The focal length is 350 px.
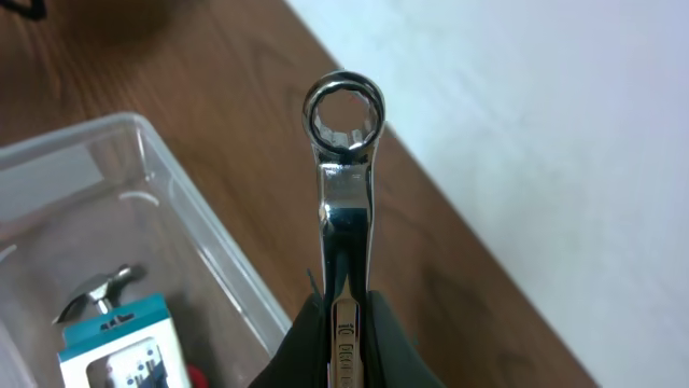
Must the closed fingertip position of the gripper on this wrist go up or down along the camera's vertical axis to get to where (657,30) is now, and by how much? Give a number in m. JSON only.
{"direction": "up", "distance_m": 0.151}

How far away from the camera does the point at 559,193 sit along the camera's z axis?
1.194 feet

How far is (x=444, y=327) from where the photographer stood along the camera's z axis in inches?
16.33

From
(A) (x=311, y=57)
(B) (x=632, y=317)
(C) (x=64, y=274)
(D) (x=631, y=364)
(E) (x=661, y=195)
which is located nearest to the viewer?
(E) (x=661, y=195)

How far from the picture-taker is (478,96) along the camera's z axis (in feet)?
1.252

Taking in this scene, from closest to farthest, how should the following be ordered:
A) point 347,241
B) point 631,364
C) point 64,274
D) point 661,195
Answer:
point 347,241 < point 661,195 < point 64,274 < point 631,364

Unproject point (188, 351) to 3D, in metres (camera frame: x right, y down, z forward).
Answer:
(-0.142, 0.148, 0.322)

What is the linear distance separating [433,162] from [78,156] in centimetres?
40.0

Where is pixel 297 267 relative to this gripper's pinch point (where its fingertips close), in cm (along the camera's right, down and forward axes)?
(-4.8, 4.9, 29.4)

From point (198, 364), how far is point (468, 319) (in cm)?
30.9

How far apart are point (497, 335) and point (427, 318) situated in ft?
0.326

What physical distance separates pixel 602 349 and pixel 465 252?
0.192 meters

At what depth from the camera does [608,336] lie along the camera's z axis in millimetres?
403

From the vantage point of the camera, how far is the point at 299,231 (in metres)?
0.408

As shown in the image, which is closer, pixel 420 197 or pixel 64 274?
pixel 64 274

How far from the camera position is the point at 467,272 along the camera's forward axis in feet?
1.505

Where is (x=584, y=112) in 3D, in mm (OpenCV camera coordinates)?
(218, -71, 310)

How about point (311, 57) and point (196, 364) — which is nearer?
point (196, 364)

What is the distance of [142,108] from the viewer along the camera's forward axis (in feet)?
1.339

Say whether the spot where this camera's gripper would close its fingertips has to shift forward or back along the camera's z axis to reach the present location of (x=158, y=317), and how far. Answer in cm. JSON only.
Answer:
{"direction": "forward", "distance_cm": 19.6}

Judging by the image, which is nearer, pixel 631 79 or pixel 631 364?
pixel 631 79

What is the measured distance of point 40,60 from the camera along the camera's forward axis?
39.3cm

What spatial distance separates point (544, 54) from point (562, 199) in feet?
0.494

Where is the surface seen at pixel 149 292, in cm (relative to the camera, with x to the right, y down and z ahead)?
(-18.4, 9.6, 33.2)

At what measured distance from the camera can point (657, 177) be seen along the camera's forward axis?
29.1 centimetres

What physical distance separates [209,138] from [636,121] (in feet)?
1.391

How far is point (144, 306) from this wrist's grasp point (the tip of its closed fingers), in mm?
275
